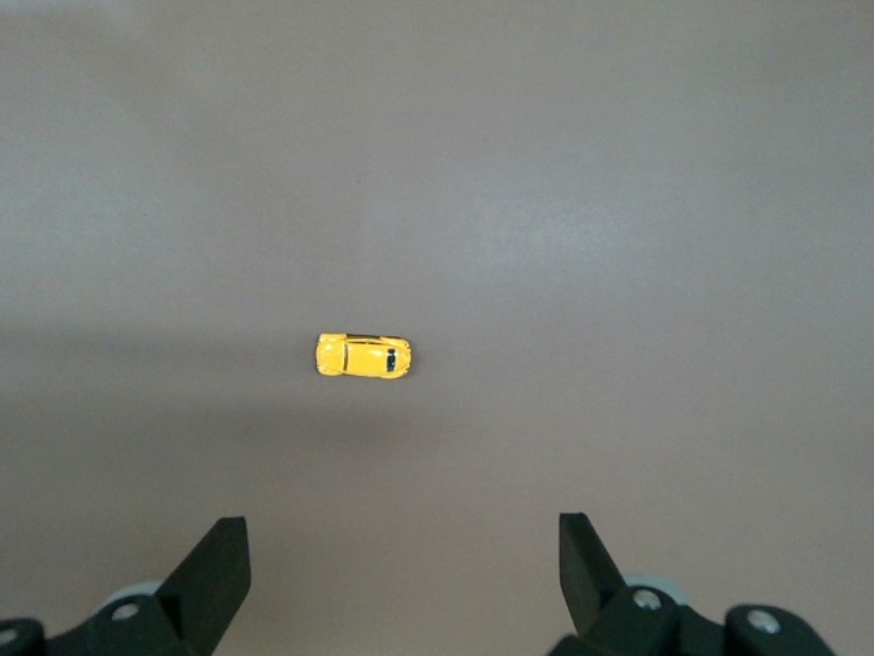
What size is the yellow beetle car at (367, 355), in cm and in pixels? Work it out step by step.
True size: about 10.5 cm
Edge pixels: (315, 353), (411, 358)
Apparent size = sqrt((411 - 315)^2 + (358 - 353)^2) = 96 px
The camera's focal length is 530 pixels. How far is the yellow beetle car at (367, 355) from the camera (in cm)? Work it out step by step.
Distance = focal length * true size / apparent size = 530 * 10.5 / 96 = 58.0 cm
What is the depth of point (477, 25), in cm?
57.9
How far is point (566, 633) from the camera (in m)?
0.641
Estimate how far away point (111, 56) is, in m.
0.587
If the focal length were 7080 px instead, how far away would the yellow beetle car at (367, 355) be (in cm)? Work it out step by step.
Distance = focal length * true size / apparent size = 7080 * 10.5 / 96 = 774.4 cm
